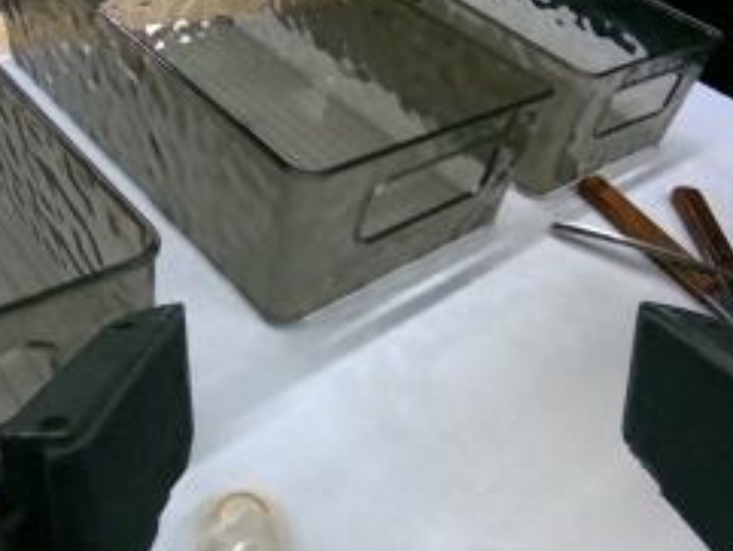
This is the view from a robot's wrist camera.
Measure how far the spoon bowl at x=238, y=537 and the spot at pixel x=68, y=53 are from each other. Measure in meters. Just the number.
0.244
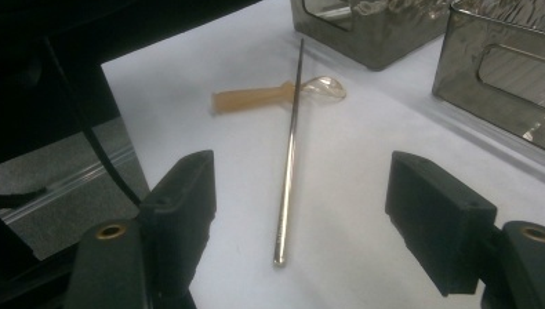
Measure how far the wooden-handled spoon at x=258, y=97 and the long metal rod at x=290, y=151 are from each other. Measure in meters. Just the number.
0.074
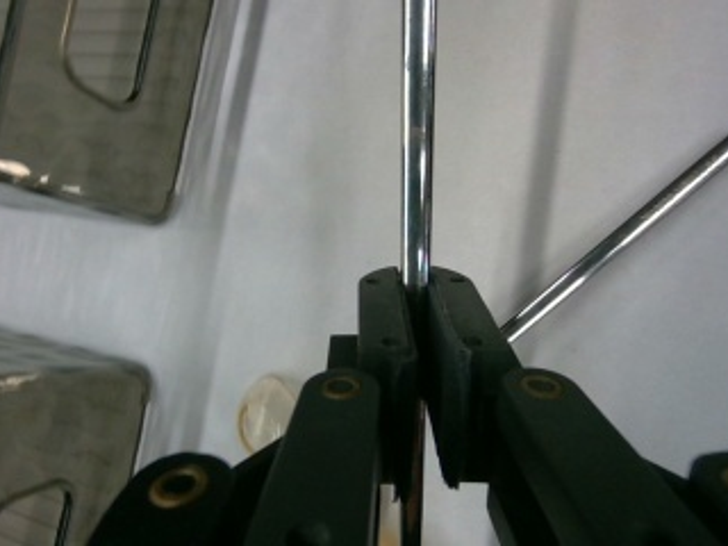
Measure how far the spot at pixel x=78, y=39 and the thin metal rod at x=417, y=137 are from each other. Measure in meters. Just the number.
0.118
